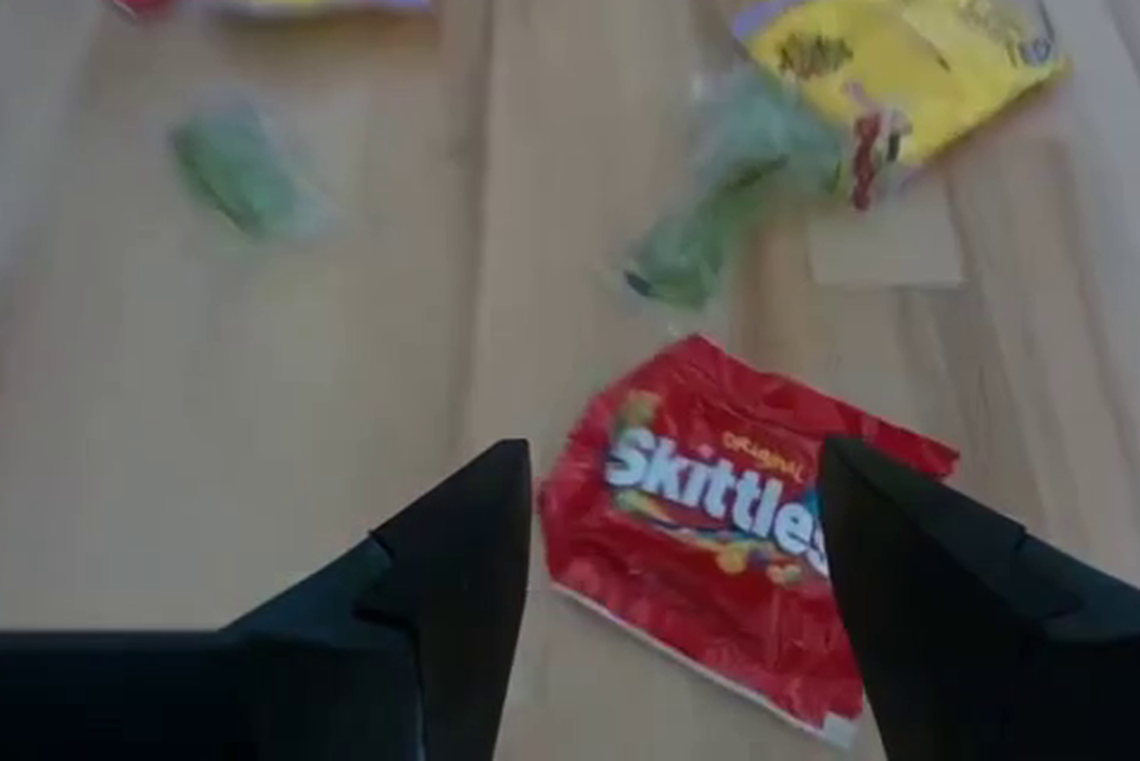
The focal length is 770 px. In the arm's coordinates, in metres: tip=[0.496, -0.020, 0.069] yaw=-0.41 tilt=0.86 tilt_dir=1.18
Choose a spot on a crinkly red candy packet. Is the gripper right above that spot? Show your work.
Crinkly red candy packet: at (681, 510)
Where the gripper would land: (641, 577)
Error right in the image ≈ 0.010 m
Error up in the image ≈ 0.015 m
Image right, in the arm's axes = (cos(yaw), sin(yaw)) = (cos(-0.41), sin(-0.41)) = (0.917, -0.399)
Image up, in the arm's axes = (-sin(yaw), cos(yaw)) = (0.399, 0.917)
Move = error right × image right + error up × image up = 0.010 × (0.917, -0.399) + 0.015 × (0.399, 0.917) = (0.015, 0.010) m
Target = tip + move = (0.496, -0.020) + (0.015, 0.010) = (0.511, -0.010) m
Distance to move = √(0.015² + 0.010²) = 0.018 m
Lined up (within 0.02 m)? 0.018 < 0.02, so yes
